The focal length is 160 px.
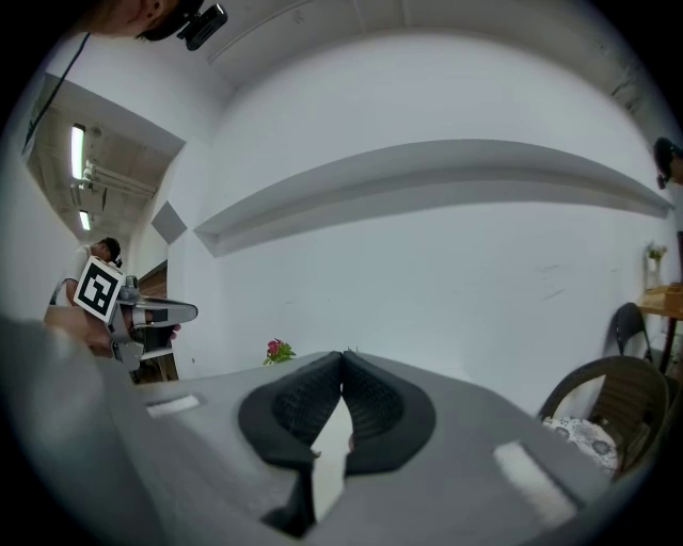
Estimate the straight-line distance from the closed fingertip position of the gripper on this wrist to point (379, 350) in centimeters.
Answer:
49.8

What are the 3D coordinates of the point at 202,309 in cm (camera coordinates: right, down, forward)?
(-80.9, 22.2, 74.1)

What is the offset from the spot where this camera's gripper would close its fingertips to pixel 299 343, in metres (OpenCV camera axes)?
(-0.175, 0.250, 0.520)

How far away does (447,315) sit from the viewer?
47.1 centimetres

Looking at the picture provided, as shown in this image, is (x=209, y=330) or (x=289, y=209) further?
(x=209, y=330)

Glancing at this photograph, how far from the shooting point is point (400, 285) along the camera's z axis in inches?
20.73

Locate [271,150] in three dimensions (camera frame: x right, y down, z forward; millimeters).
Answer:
(-301, -508, 554)

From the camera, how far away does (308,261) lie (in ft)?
2.10

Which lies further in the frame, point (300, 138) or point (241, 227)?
point (241, 227)

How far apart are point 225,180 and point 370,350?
39.91 inches

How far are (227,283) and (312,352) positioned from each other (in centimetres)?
61.5

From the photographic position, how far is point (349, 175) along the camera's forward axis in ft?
1.75

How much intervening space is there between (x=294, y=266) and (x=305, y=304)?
168 mm

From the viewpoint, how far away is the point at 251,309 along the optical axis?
723 millimetres

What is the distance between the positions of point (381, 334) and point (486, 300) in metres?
0.38

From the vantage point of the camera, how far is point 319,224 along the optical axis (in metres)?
0.64

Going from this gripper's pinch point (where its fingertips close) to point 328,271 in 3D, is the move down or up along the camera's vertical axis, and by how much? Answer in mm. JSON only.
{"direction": "up", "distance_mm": 53}

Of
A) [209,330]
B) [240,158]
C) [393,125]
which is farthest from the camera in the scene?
[209,330]

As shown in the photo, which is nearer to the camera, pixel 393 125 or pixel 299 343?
pixel 393 125

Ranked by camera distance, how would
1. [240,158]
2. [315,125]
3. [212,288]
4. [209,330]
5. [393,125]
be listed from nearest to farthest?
[393,125] → [315,125] → [240,158] → [209,330] → [212,288]

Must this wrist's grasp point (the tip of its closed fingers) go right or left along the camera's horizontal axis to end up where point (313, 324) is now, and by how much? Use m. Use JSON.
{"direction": "left", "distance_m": 0.111}

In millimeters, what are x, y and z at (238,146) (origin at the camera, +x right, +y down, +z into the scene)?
(-567, -678, 653)

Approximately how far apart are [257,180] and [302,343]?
0.69 meters

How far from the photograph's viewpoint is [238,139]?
2.201 ft

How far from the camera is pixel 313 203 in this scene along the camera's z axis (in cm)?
65.4

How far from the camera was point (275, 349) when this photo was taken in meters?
0.53

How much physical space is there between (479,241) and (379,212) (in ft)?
1.22
